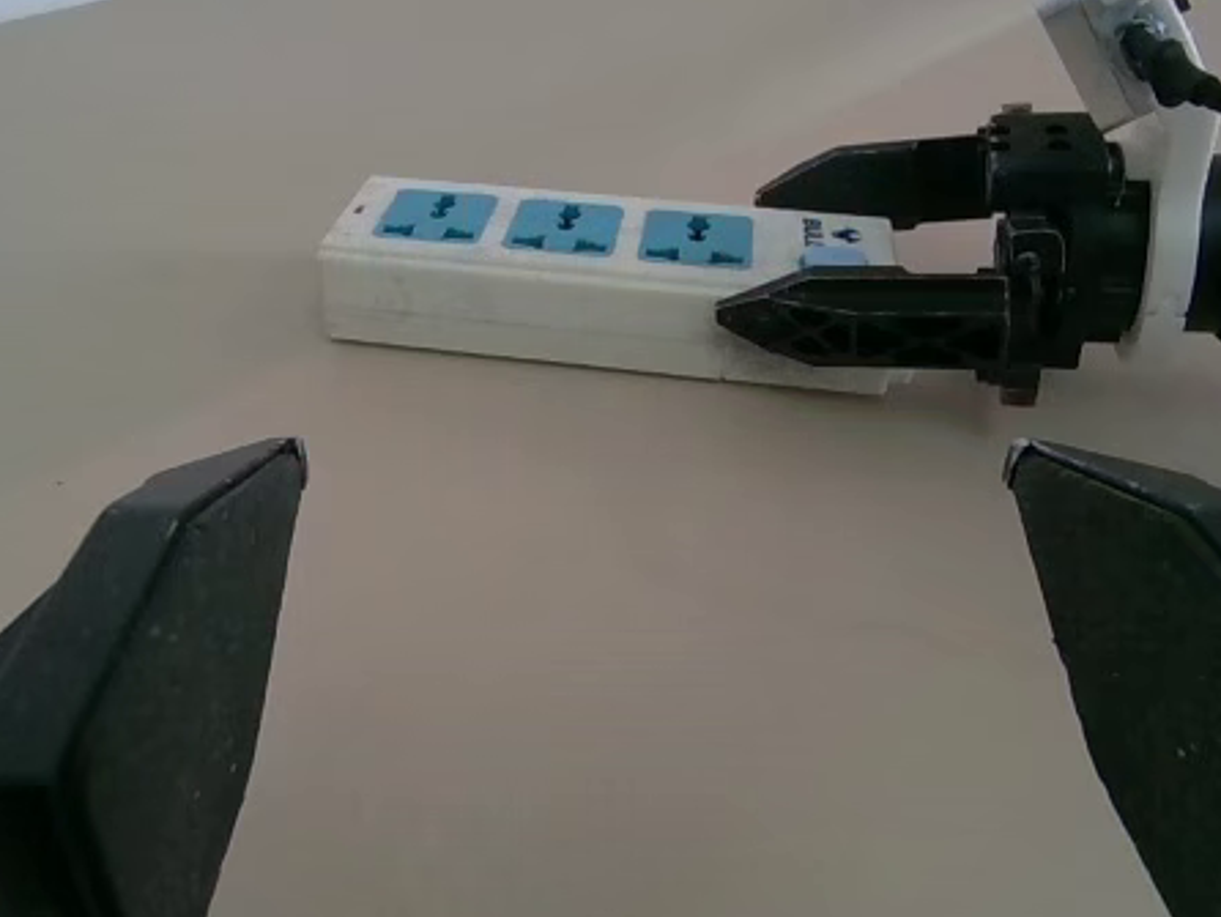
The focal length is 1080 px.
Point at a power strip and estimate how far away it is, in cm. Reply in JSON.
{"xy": [444, 266], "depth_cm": 31.9}
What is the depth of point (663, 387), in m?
0.33
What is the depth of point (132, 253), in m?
0.39
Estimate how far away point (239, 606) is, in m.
0.09
